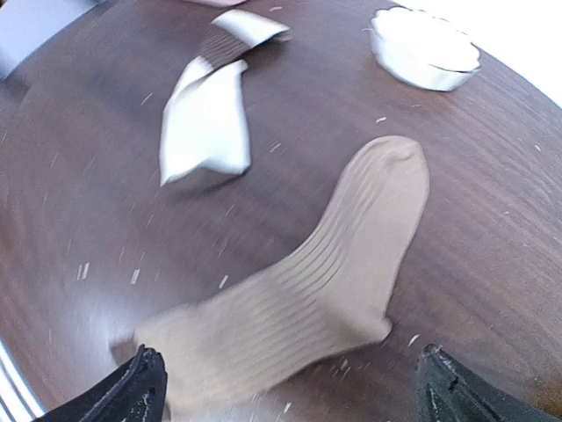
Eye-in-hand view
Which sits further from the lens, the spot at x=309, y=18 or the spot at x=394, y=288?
the spot at x=309, y=18
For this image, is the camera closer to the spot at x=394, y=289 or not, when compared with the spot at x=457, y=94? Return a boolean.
true
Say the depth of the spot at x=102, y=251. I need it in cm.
21.7 cm
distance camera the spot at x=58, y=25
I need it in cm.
38.9 cm
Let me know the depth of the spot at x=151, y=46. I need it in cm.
33.4 cm
